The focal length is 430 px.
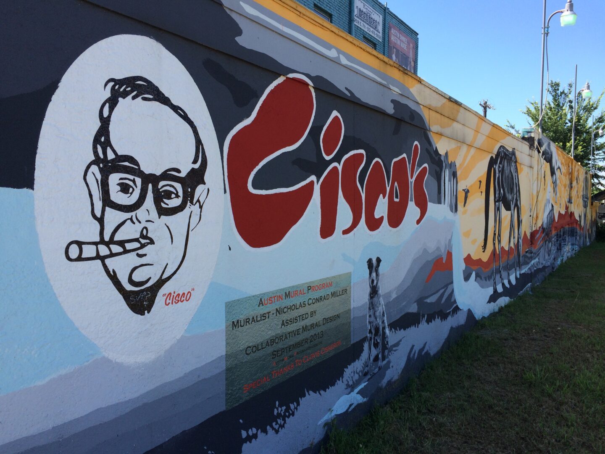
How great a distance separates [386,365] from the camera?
13.7ft

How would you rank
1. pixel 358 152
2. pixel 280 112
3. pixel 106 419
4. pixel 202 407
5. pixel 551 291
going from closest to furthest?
pixel 106 419 < pixel 202 407 < pixel 280 112 < pixel 358 152 < pixel 551 291

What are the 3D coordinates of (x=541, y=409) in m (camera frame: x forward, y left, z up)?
(4.06, -2.28, -1.74)

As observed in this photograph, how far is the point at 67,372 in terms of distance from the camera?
5.63 ft

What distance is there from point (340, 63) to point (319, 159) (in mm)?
834

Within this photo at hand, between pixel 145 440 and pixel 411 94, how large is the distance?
3989mm

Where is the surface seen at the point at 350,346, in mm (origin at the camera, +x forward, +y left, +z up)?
(3592, -405, -1007)

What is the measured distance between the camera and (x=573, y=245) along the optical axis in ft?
56.4

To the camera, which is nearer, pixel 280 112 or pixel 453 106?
pixel 280 112

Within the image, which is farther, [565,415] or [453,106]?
[453,106]

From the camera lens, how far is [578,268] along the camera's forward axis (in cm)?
1332

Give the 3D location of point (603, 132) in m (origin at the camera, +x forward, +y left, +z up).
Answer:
(28.42, -20.08, 6.32)

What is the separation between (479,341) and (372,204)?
3185 mm

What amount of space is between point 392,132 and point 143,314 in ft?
9.92

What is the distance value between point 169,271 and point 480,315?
6.03 meters

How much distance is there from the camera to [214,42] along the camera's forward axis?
231 cm

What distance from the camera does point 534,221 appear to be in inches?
406

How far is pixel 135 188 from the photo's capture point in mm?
1961

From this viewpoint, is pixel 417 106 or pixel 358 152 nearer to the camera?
pixel 358 152

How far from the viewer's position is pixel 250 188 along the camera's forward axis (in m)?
2.58

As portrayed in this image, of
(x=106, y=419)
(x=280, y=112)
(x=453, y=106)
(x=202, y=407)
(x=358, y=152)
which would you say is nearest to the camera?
(x=106, y=419)

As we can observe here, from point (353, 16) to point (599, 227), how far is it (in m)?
21.4

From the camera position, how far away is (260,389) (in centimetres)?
270
